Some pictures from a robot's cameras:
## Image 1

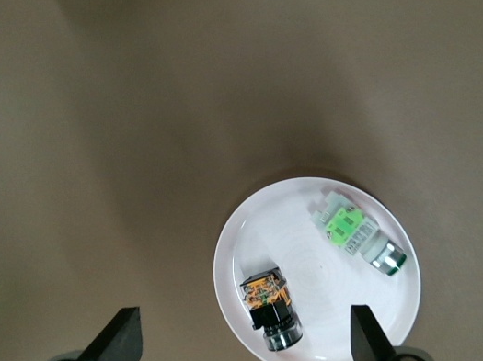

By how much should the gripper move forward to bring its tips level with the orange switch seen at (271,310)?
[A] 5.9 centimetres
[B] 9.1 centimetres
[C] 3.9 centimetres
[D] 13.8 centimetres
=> [D]
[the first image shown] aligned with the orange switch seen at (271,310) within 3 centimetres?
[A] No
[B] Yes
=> [A]
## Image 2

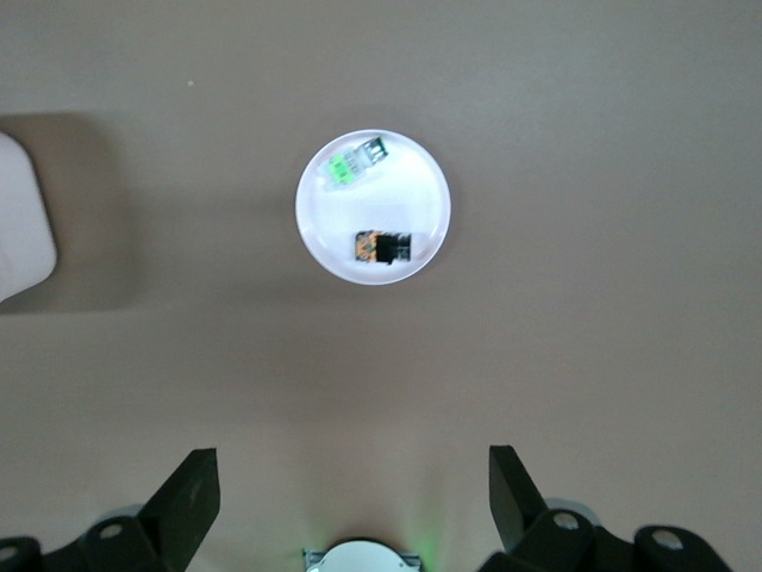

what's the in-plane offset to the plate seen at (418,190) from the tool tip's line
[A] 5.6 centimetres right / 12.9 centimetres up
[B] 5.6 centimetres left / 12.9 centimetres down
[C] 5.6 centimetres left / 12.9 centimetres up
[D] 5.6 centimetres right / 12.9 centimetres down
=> [A]
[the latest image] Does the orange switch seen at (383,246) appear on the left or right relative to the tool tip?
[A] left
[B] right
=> [B]
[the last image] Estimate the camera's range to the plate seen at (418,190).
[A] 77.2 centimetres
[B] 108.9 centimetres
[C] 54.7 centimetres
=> [C]
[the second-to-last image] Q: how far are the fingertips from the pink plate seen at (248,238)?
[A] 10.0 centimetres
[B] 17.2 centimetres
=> [B]
